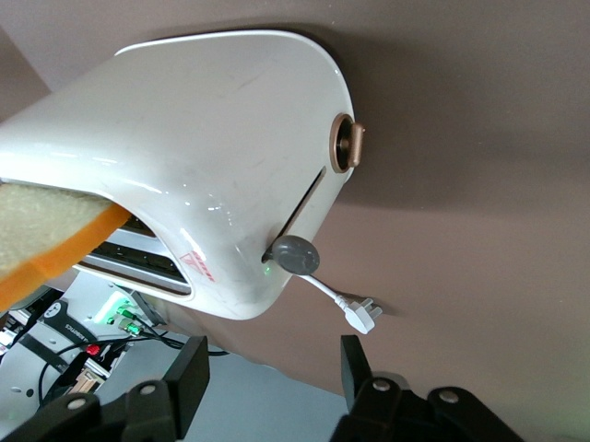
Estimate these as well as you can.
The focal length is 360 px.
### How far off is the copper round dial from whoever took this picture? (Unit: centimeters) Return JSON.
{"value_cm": 24}

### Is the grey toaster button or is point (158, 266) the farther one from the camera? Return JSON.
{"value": "point (158, 266)"}

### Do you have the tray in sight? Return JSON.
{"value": false}

